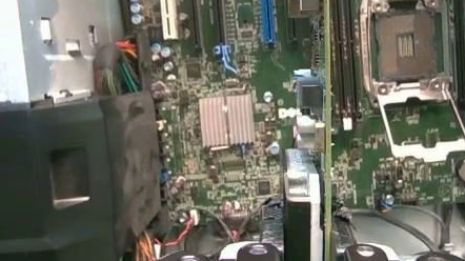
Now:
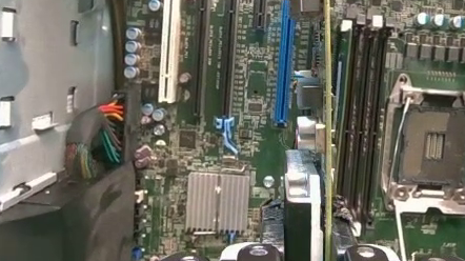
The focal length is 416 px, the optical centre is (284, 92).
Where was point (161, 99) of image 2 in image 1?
[166, 36]
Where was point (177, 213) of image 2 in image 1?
[194, 135]
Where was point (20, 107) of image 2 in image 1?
[55, 29]
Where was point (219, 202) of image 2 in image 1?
[228, 120]
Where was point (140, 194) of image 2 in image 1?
[160, 123]
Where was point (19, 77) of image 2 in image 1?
[52, 4]
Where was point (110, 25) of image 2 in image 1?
out of view
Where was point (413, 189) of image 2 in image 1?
[393, 86]
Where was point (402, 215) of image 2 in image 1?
[386, 108]
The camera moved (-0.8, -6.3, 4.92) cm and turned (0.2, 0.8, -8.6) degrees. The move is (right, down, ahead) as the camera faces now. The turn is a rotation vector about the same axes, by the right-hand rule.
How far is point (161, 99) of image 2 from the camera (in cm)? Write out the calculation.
Same point in image 1: (166, 36)
Lens distortion: small
Corrected for the turn = (166, 36) rotated by (-0.2, -0.8, 8.6) degrees = (169, 20)
Parallax in y = 20 - 99 = -79 px
Pixels from centre = 20 - 92 = -72 px
Depth = (focal length * move down - pixels from centre * move ahead) / parallax = (416 * (-6.3) - (-72) * 4.92) / (-79) = (-2620.8 - (-354.24)) / (-79) = -2266.56 / (-79) = 28.7 cm
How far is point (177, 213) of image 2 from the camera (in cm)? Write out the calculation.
Same point in image 1: (194, 135)
Lens distortion: small
Corrected for the turn = (194, 135) rotated by (-0.2, -0.8, 8.6) degrees = (182, 122)
Parallax in y = 122 - 213 = -91 px
Pixels from centre = 122 - 92 = 30 px
Depth = (focal length * move down - pixels from centre * move ahead) / parallax = (416 * (-6.3) - 30 * 4.92) / (-91) = (-2620.8 - 147.6) / (-91) = -2768.4 / (-91) = 30.4 cm
